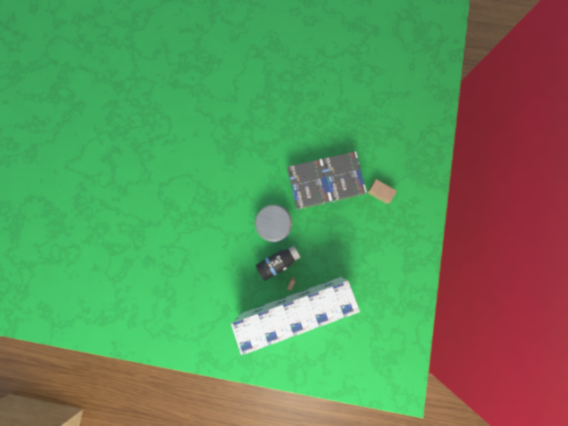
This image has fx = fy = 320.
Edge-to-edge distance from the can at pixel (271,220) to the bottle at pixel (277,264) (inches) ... 0.8
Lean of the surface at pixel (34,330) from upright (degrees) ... 90
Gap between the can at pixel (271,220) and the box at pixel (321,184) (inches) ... 0.8
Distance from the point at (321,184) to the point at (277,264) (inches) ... 8.2
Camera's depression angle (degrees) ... 83
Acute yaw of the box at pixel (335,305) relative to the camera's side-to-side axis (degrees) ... 20
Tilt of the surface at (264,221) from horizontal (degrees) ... 0
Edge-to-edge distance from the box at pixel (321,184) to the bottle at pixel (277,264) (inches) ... 3.4
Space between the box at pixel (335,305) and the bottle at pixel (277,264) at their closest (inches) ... 2.0
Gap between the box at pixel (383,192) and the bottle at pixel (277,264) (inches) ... 8.5
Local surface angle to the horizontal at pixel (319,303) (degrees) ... 0
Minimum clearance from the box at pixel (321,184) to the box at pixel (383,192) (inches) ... 0.4
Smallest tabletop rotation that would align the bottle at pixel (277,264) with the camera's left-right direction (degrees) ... 30
